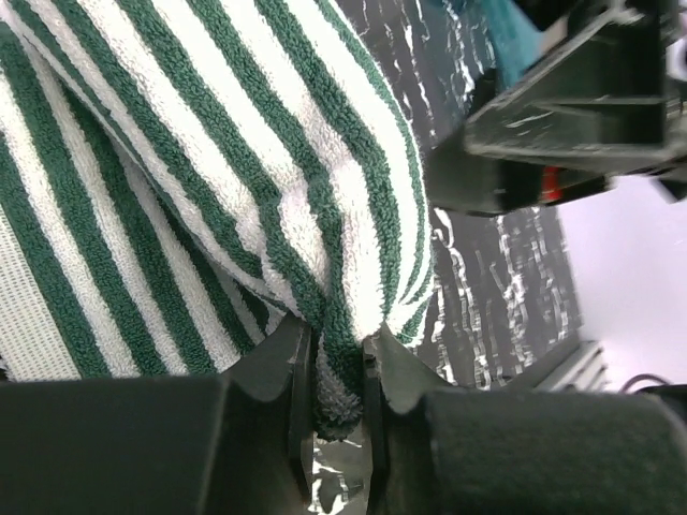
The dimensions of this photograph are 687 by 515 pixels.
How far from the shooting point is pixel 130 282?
0.164 meters

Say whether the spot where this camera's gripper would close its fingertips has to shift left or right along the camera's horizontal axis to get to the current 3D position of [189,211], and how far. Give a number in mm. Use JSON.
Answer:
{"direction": "left", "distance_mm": 46}

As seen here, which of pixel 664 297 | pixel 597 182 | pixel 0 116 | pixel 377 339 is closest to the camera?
pixel 377 339

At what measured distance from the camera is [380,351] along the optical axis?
0.322 ft

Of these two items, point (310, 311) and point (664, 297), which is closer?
point (310, 311)

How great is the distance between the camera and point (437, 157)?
0.261 metres

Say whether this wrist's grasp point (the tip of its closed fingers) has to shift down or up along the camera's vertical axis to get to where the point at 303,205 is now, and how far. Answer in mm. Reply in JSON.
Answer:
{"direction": "up", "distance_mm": 35}

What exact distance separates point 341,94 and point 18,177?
120 millimetres

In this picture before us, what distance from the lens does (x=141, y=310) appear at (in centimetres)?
16.4

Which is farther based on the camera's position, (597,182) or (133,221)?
(597,182)

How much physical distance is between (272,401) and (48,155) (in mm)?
149

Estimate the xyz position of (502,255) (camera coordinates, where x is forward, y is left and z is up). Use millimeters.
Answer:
(480, -181, 6)

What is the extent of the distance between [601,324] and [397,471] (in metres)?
0.781

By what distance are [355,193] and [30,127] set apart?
12.8 centimetres

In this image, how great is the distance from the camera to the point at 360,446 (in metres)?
0.255

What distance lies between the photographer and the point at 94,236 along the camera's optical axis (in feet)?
0.524

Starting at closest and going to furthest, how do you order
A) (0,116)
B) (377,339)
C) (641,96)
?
(377,339) → (0,116) → (641,96)

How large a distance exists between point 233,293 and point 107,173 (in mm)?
68

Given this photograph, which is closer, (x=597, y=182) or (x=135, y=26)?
(x=135, y=26)

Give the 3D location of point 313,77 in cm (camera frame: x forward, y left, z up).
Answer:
(11.7, 0.9, 5.2)

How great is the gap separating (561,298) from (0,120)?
65.8 cm

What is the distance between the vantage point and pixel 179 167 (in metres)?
0.122

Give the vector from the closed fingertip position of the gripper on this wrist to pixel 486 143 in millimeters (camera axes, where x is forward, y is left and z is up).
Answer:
(14, -57, 65)

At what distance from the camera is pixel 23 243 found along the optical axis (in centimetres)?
14.7

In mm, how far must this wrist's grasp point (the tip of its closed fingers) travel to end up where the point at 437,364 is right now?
212

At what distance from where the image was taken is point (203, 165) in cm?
12.0

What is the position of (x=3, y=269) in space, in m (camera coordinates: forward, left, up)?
(0.145, 0.120, -0.003)
